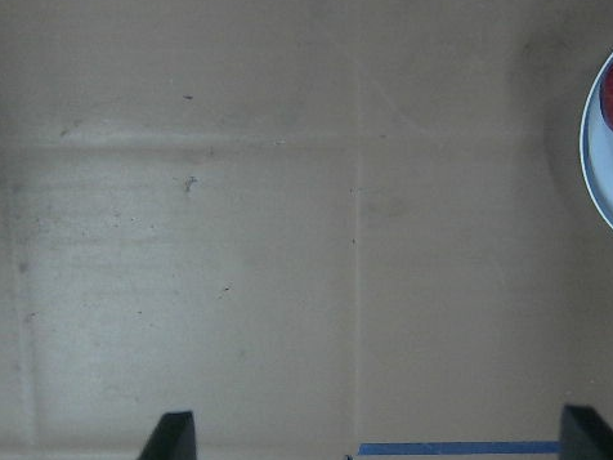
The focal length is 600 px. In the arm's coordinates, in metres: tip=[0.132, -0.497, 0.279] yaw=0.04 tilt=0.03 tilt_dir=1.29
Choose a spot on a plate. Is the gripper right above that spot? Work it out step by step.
Plate: at (599, 175)
Where the gripper would land: (343, 253)
Gap right in the image ~ 0.184 m
Gap up in the image ~ 0.054 m
Image right, in the arm's axes = (cos(yaw), sin(yaw)) = (cos(0.04), sin(0.04)) = (0.999, 0.040)
Image up, in the arm's axes = (-sin(yaw), cos(yaw)) = (-0.040, 0.999)
Move = gap right * image right + gap up * image up = 0.184 * (0.999, 0.040) + 0.054 * (-0.040, 0.999) = (0.182, 0.061) m
New position = tip + move = (0.132, -0.497) + (0.182, 0.061) = (0.314, -0.436) m
Length of the move = sqrt(0.182**2 + 0.061**2) = 0.192 m
Lined up (within 0.02 m)? 0.192 >= 0.02, so no
